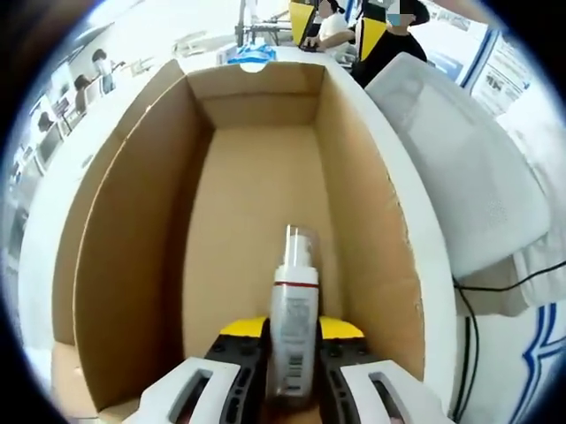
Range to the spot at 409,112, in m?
I'd estimate 0.241 m.
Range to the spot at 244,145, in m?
I'd estimate 0.193 m.
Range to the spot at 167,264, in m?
I'd estimate 0.132 m.
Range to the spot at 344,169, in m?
I'd estimate 0.130 m.
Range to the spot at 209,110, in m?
I'd estimate 0.176 m.
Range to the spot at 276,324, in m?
I'd estimate 0.096 m.
